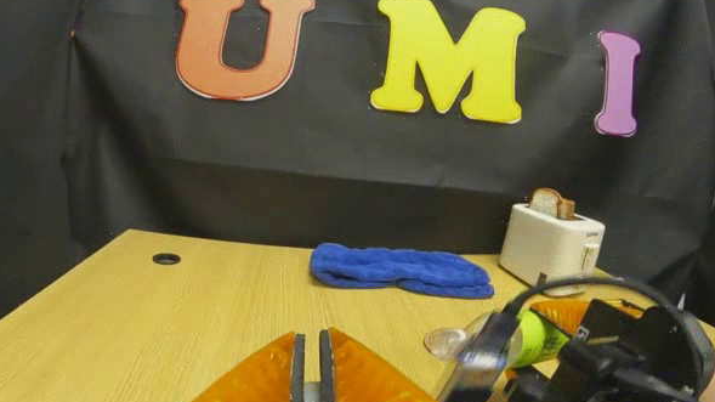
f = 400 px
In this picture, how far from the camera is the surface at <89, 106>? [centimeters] Depth: 69.1 cm.
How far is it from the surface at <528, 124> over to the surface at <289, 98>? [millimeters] Roughly 521 mm in a straight line.
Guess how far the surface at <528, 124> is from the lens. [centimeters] The surface at <528, 124> sits about 78.0 cm away.
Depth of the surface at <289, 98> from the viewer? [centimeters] About 75.3 cm.
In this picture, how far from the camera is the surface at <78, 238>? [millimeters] 713 mm or so.
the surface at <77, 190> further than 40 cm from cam Yep
